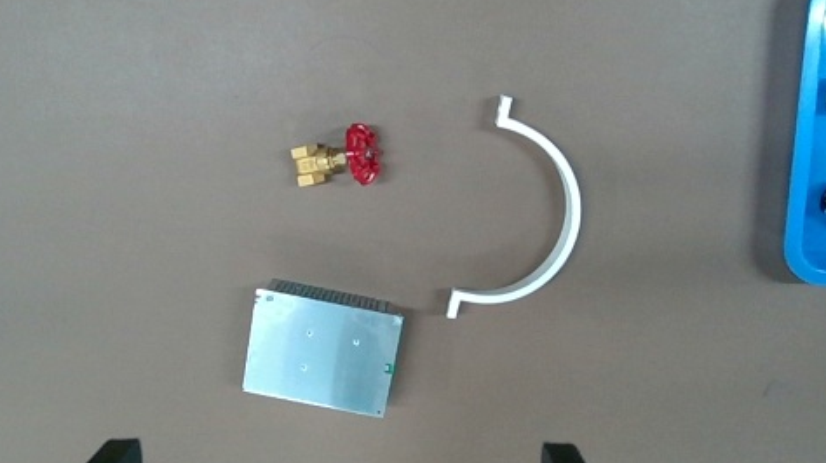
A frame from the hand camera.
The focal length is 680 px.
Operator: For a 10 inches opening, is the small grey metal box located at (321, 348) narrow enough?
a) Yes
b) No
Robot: a) Yes
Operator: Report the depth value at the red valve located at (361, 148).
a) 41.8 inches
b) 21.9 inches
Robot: b) 21.9 inches
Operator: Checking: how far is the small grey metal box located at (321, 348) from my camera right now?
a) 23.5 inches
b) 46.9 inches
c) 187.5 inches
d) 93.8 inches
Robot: a) 23.5 inches
